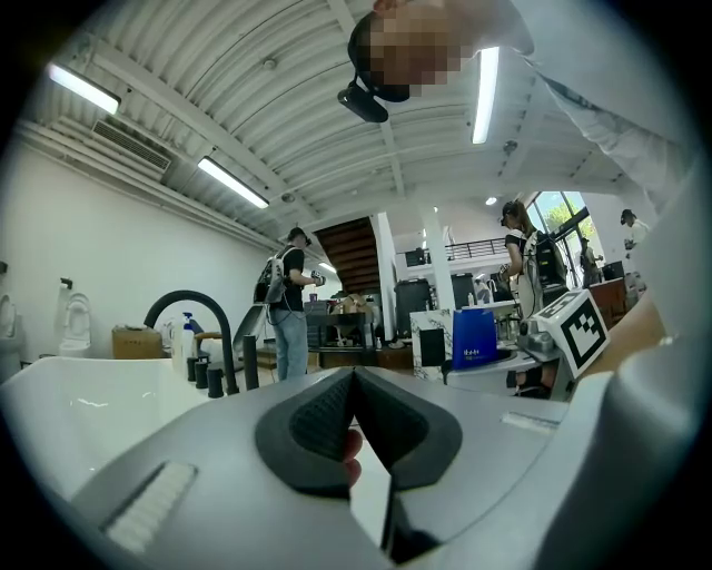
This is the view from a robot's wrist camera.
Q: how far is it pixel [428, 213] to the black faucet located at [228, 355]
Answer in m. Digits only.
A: 2.944
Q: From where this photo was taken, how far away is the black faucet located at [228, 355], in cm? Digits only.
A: 35.6
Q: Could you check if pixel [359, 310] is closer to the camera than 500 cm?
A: Yes.
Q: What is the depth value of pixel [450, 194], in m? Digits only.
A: 2.408
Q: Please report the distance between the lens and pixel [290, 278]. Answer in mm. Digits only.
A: 1381
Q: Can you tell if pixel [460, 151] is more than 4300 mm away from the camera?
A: No.
